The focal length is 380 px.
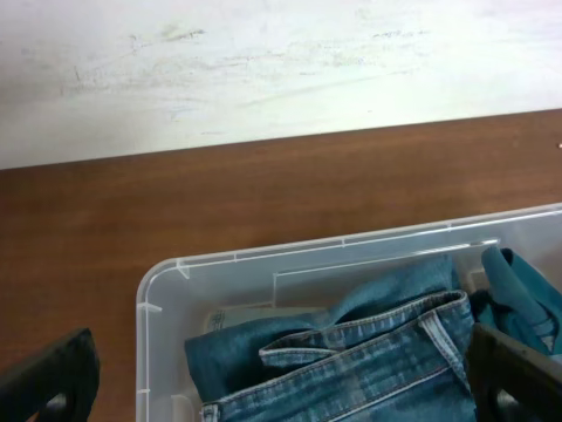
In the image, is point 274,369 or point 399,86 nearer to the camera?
point 274,369

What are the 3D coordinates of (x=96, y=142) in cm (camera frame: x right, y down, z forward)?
(-22.4, -8.3, 46.2)

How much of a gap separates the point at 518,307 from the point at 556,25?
0.897 feet

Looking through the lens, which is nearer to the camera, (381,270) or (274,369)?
(274,369)

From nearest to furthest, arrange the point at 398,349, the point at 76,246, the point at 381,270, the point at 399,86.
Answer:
the point at 398,349
the point at 381,270
the point at 399,86
the point at 76,246

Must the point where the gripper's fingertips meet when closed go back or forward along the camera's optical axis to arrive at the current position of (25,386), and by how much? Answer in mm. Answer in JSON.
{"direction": "back", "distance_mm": 25}

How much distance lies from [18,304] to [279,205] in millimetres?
313

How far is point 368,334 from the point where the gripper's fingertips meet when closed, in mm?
201

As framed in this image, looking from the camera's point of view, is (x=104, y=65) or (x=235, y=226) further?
(x=235, y=226)

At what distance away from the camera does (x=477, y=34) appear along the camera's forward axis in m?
0.35

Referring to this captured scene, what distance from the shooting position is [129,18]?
31.1cm

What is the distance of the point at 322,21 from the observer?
32.9 cm

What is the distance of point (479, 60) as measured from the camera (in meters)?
0.39

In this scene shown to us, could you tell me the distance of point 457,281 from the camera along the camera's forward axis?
295 millimetres

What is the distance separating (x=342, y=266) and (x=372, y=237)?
0.04 meters

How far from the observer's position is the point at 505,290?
273mm

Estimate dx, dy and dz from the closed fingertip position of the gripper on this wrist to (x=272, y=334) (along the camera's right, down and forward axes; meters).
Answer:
(-0.006, 0.060, 0.194)

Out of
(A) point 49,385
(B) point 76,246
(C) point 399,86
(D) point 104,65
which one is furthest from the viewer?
(B) point 76,246

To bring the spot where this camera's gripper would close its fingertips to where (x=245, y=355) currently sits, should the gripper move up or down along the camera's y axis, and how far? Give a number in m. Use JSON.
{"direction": "down", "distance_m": 0.074}

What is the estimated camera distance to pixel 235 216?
1.467 ft

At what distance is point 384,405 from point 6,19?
16.14 inches

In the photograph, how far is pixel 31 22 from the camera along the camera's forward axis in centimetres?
30.8

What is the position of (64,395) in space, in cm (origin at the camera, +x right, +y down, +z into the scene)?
(-4.7, 4.0, 8.2)

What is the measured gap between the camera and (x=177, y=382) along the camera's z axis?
29.1cm

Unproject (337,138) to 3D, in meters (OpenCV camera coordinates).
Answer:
(0.071, -0.091, 0.479)

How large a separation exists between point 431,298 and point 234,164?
0.932 ft
